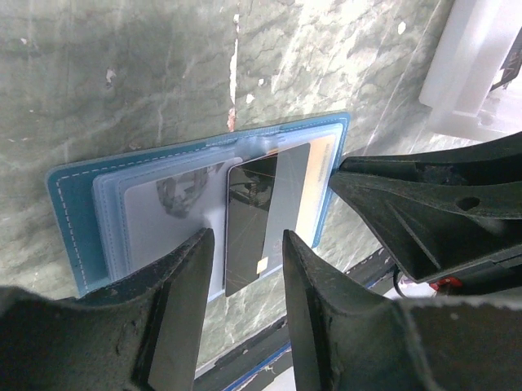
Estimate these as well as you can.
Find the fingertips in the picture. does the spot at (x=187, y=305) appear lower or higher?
Lower.
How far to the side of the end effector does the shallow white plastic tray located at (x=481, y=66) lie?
Right 129 millimeters.
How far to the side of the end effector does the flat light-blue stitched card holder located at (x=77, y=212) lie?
Left 68 millimeters.
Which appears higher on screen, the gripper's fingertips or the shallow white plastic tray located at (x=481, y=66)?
The shallow white plastic tray located at (x=481, y=66).
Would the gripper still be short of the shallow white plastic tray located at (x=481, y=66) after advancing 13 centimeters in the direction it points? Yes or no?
No.
